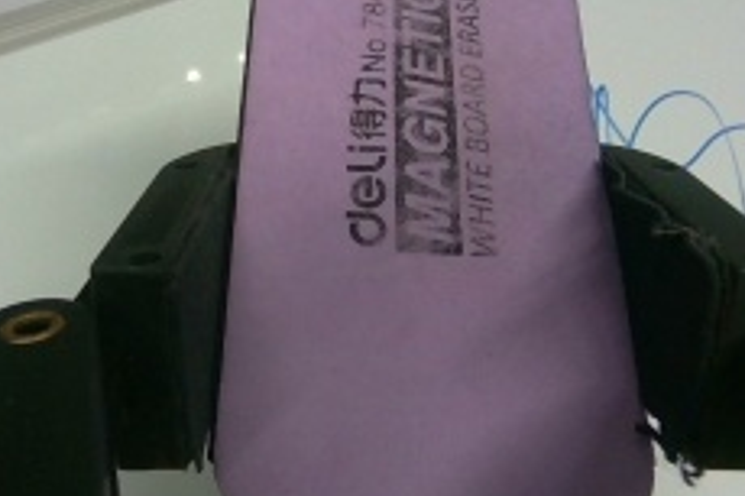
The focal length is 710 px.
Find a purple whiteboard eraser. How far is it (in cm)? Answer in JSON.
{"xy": [432, 413], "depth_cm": 8.0}
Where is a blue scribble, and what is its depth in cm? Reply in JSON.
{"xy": [736, 128], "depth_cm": 23.6}
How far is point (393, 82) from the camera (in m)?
0.097
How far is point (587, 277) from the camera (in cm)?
8.8
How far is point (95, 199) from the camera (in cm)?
19.4
